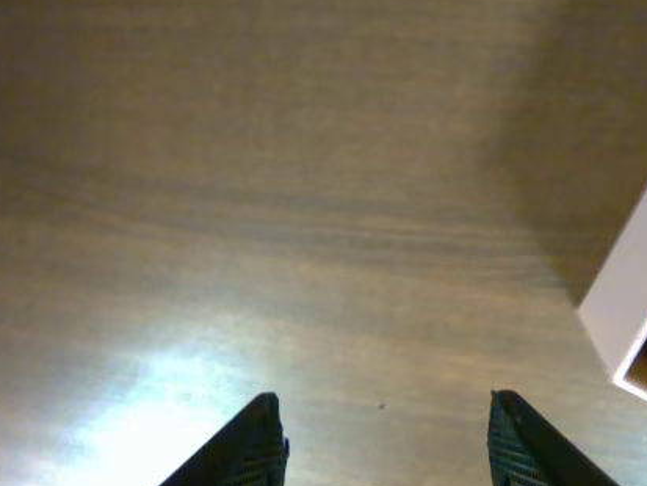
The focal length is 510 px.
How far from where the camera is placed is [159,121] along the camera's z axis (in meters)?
0.378

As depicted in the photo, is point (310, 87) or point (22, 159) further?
point (22, 159)

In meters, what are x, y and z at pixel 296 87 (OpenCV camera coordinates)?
(-0.016, -0.103, 0.340)

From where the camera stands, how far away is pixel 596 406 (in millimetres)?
308

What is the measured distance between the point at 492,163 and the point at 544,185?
3.4 cm

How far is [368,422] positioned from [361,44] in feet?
0.846

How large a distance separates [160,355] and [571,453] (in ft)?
1.270

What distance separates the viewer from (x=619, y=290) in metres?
0.249

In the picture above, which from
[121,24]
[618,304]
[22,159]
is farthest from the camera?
[22,159]

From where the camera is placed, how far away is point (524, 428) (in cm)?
7.3

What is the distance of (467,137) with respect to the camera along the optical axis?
12.10 inches

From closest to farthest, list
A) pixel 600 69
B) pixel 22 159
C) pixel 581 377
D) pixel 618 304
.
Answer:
pixel 618 304 → pixel 600 69 → pixel 581 377 → pixel 22 159

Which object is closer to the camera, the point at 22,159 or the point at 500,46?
the point at 500,46

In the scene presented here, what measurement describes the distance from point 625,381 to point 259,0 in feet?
1.015

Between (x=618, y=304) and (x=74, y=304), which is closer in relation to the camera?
(x=618, y=304)

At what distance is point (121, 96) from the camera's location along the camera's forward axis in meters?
0.385

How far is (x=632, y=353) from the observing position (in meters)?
0.204

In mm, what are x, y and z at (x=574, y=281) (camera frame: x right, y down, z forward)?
(156, 24, 299)

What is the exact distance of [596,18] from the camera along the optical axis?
271mm

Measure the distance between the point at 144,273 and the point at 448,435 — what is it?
25.3cm

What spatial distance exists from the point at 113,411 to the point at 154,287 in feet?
0.384

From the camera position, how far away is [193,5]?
0.354 meters

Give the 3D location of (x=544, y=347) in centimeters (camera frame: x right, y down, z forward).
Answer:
(14.3, 6.7, 31.3)
